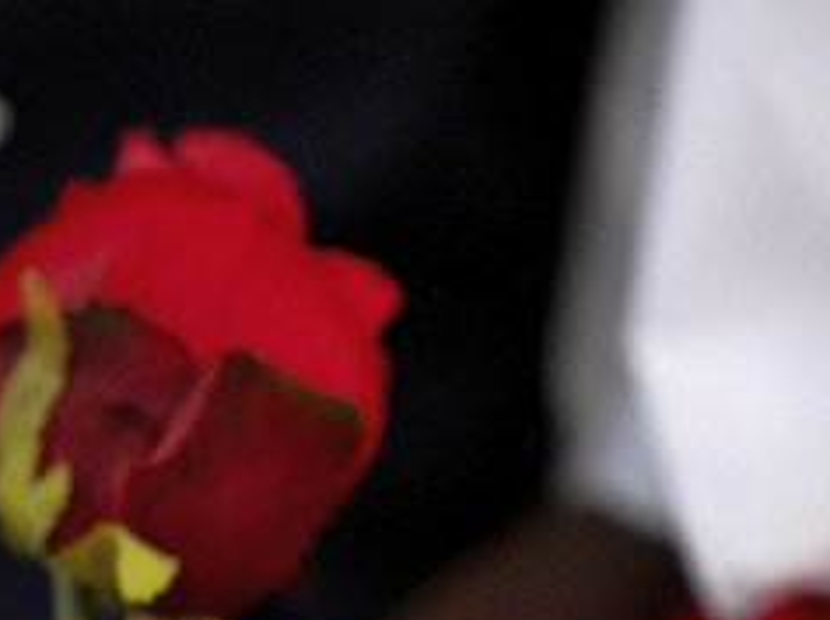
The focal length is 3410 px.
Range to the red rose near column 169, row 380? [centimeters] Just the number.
51.1
